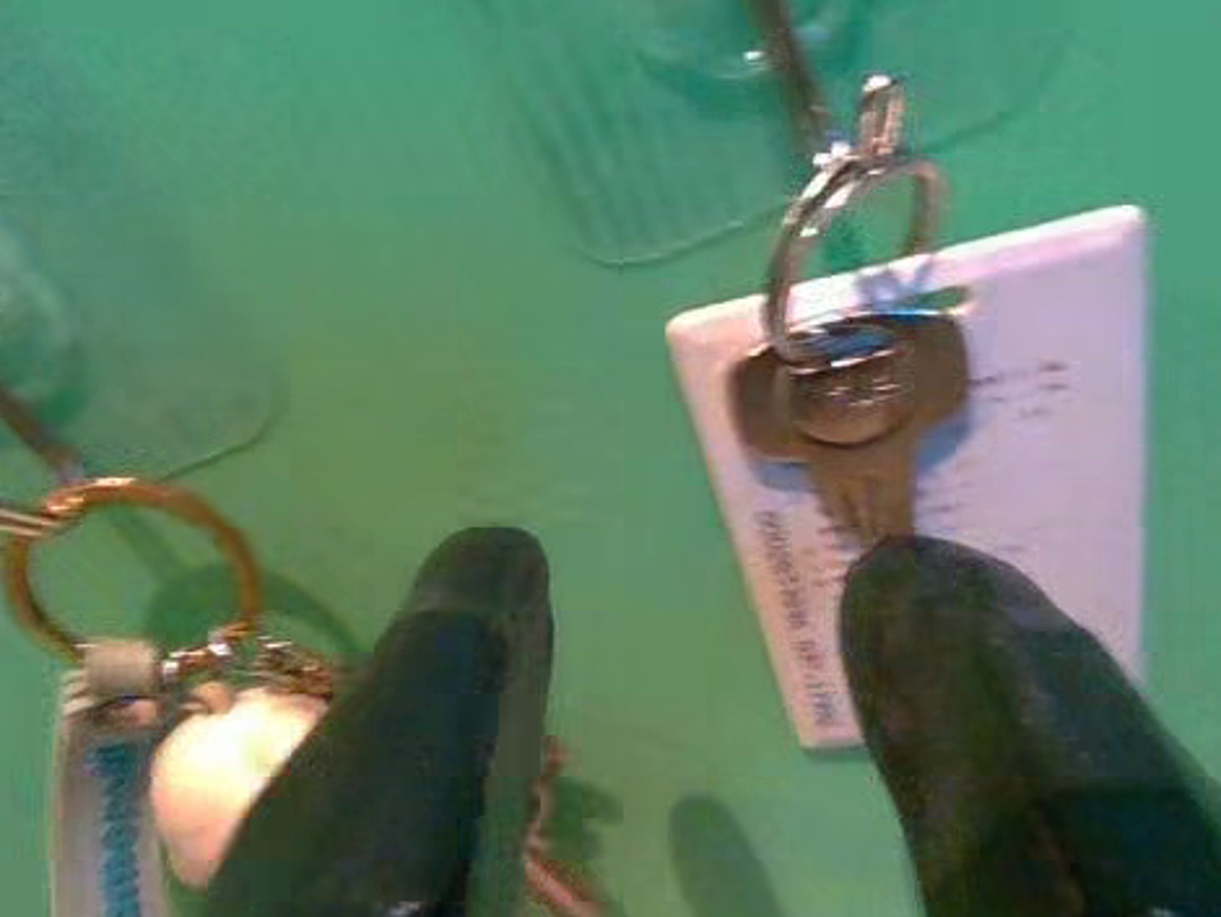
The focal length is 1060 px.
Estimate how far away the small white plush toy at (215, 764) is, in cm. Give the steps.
Real span ≈ 2.2 cm
Opposite edges: (165, 841), (266, 690)
Span in the image = √((266 - 165)² + (841 - 690)²) = 182 px
Distance = focal length × real span / span in the image = 1060 × 2.2 / 182 = 12.8 cm
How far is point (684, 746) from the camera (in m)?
0.16
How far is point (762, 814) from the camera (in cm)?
17.7
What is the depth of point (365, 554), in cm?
13.5
